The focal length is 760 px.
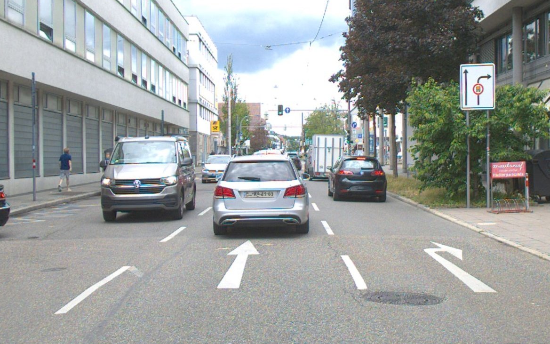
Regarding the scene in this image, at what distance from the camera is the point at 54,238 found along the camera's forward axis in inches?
590

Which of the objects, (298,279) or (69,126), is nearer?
(298,279)

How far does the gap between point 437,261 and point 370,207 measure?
11.2 meters

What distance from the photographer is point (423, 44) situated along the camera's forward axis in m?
26.8

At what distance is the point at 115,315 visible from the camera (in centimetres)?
733

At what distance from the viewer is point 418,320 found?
6989 millimetres

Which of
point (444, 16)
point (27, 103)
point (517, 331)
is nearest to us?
point (517, 331)

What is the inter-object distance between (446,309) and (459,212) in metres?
11.9

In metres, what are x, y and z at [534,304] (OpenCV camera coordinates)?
(2.68, 1.31, 7.81)

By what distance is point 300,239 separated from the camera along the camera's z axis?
13653 mm

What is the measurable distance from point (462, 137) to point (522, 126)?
1626 mm

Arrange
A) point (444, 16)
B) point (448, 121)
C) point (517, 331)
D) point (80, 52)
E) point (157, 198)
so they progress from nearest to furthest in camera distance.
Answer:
point (517, 331) < point (157, 198) < point (448, 121) < point (444, 16) < point (80, 52)

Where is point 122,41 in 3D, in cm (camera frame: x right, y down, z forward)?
(-880, -719, 4408)

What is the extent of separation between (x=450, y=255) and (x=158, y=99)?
4518 cm

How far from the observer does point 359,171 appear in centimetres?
2408

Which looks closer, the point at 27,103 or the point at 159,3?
the point at 27,103

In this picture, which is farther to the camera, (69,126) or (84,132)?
(84,132)

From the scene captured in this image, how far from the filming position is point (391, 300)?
26.3 feet

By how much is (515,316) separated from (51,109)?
28.6 m

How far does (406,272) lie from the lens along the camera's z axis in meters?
9.78

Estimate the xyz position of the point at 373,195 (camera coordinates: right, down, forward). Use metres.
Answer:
(3.14, 0.70, 24.15)

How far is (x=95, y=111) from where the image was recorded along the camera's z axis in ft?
134

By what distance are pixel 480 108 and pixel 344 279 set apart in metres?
12.2
